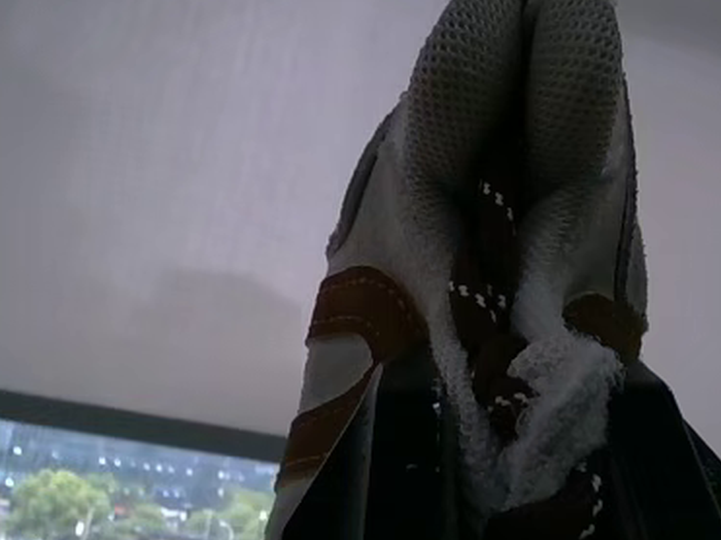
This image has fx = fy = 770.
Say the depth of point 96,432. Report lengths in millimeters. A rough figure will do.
~847 millimetres
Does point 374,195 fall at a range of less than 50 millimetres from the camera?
no
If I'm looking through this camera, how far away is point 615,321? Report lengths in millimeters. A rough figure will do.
~86 millimetres
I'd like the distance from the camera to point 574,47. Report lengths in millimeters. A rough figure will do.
~83 millimetres
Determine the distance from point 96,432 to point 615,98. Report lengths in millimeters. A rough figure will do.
~847 millimetres
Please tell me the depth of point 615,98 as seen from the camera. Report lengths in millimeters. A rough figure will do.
~86 millimetres
